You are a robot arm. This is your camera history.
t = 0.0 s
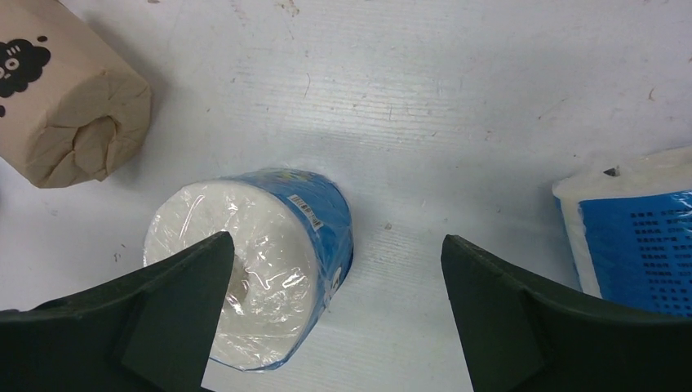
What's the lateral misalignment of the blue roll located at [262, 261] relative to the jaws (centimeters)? 4.0 cm to the left.
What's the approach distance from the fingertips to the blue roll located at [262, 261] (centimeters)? 1.3 cm.
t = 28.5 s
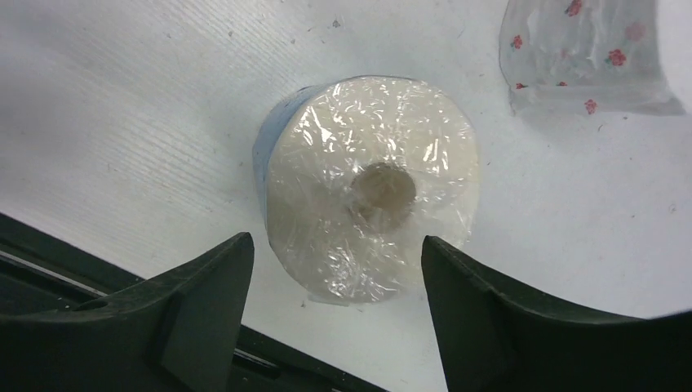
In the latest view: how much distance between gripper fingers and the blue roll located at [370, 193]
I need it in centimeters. 2.7 cm.
